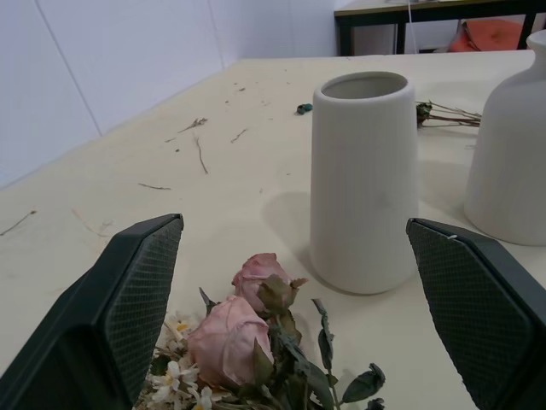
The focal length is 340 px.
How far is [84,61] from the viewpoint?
55.7 centimetres

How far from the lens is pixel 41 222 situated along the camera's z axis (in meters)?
0.404

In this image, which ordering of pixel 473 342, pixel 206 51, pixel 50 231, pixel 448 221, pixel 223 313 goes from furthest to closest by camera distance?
pixel 206 51 > pixel 50 231 > pixel 448 221 > pixel 223 313 > pixel 473 342

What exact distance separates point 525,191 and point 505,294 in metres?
0.205

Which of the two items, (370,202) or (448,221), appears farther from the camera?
(448,221)

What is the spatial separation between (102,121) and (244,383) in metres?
0.584

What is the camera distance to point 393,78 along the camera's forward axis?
0.198 meters

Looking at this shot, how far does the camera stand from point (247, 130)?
0.535m

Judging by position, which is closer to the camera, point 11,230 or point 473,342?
point 473,342

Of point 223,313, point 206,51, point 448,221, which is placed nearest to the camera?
point 223,313

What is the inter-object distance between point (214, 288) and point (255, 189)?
0.489 ft

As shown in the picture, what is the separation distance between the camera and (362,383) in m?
0.177

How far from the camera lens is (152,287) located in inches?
3.05

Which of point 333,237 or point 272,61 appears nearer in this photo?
point 333,237

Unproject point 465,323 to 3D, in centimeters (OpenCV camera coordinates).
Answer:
(4.3, 2.6, 7.4)

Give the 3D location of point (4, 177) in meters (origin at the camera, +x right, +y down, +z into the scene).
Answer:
(-0.406, -0.044, 0.502)

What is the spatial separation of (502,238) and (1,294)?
431 mm

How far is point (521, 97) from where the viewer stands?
0.704 ft

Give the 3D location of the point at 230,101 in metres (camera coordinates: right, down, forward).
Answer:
(-0.088, -0.218, 0.698)

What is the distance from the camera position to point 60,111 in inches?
21.47

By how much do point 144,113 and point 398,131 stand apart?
2.027ft

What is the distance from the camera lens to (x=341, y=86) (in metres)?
0.212

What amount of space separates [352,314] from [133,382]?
17.4cm
